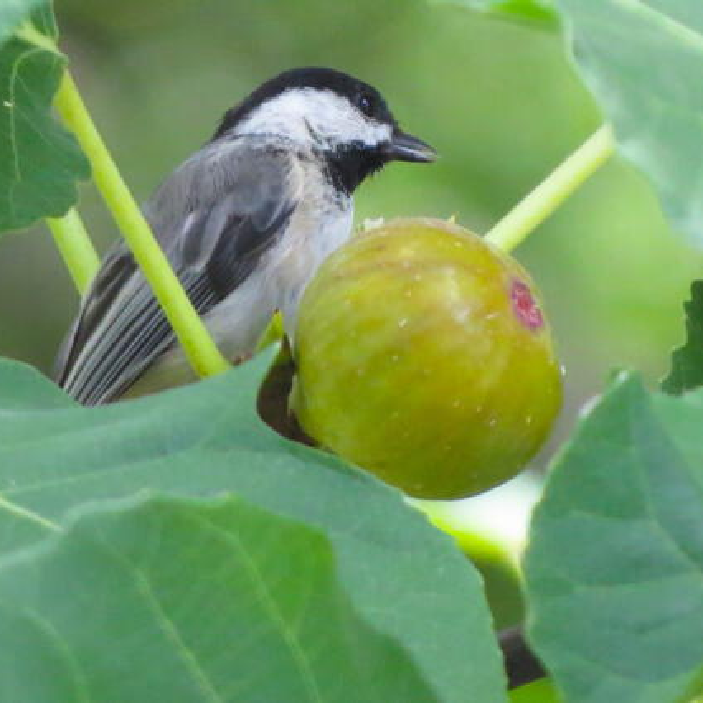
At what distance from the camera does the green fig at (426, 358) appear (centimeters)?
About 44.2 cm from the camera.

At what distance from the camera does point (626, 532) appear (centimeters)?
About 38.7 cm from the camera.

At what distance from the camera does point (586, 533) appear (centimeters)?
About 38.5 cm from the camera.

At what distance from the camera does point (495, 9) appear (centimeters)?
About 39.7 cm from the camera.

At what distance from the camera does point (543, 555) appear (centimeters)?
About 38.4 cm from the camera.

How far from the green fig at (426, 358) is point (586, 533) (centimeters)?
My estimate is 6.5 cm.

